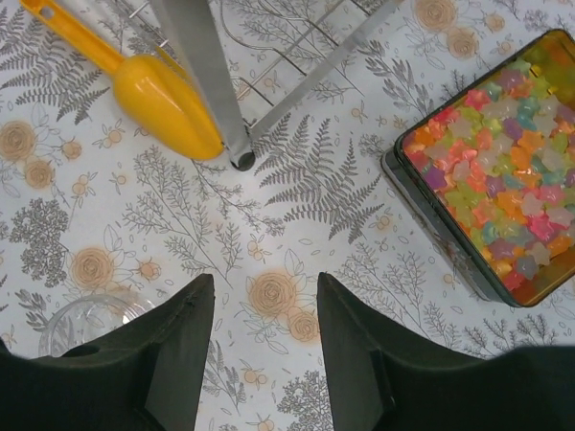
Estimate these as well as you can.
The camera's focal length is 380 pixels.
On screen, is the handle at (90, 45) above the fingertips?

yes

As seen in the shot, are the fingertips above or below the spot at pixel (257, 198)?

below

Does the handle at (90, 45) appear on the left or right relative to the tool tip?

left

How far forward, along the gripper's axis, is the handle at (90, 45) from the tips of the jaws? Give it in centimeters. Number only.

27.7

